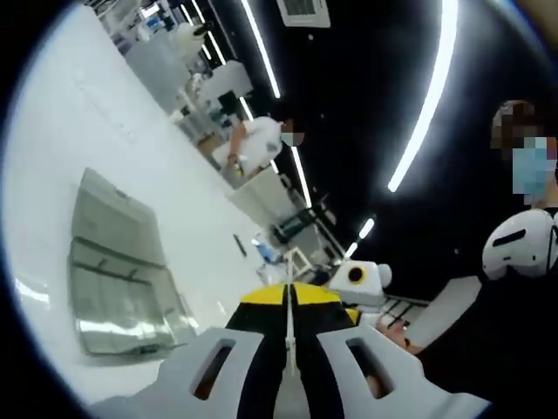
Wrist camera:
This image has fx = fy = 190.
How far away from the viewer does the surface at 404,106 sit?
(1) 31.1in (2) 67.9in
(2) 67.9in
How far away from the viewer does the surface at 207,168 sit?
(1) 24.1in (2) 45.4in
(2) 45.4in
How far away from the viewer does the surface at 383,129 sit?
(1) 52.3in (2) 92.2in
(2) 92.2in
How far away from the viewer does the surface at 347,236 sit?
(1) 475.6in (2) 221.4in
(2) 221.4in
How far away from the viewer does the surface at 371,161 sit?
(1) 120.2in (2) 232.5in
(1) 120.2in
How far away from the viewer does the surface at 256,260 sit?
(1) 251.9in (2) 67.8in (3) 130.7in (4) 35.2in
(4) 35.2in
